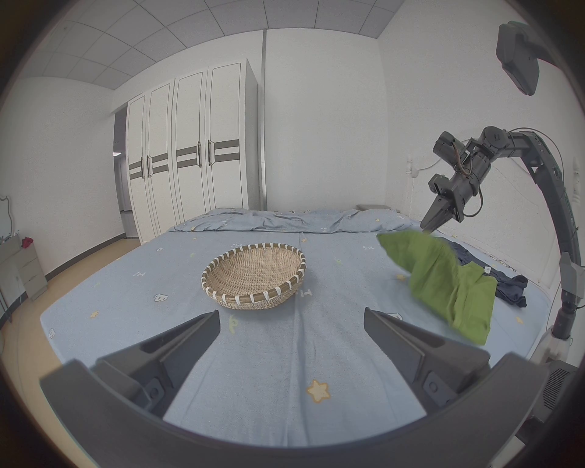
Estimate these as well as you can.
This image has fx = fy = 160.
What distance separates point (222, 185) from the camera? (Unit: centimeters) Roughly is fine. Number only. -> 135
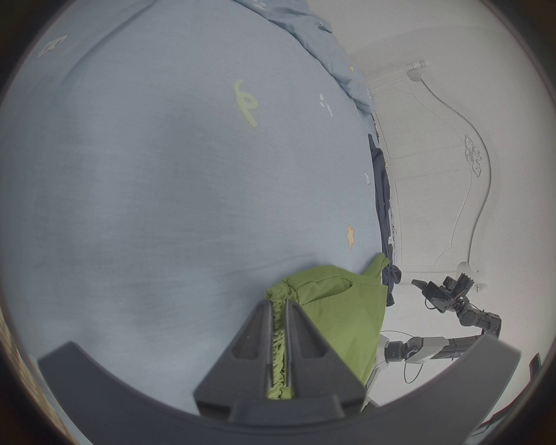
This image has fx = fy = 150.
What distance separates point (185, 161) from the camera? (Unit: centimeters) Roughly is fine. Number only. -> 7
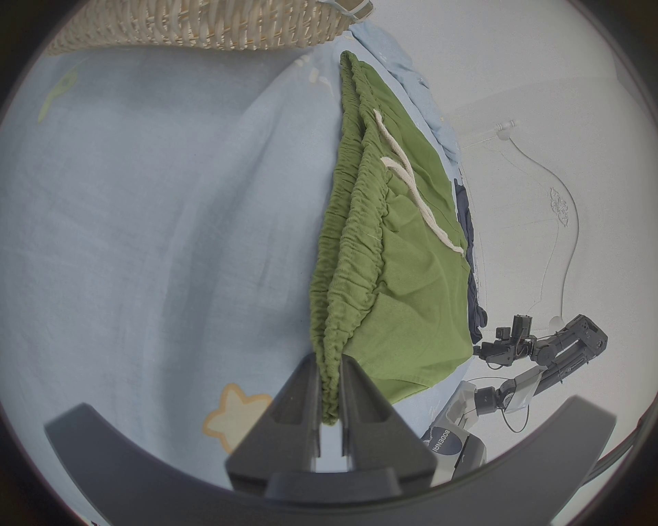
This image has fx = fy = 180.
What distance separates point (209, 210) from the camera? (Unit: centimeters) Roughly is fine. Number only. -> 6
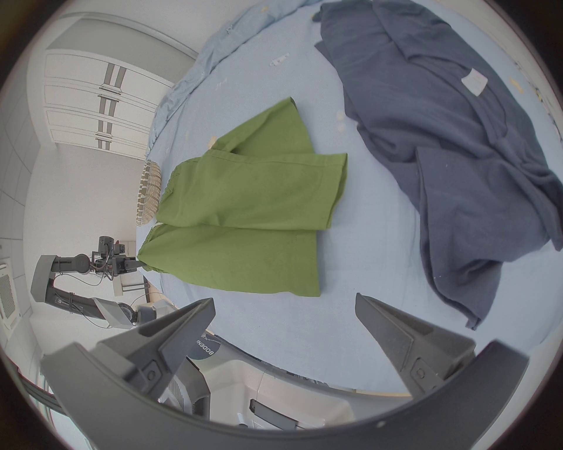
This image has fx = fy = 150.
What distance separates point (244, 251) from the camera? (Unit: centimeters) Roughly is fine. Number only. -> 18
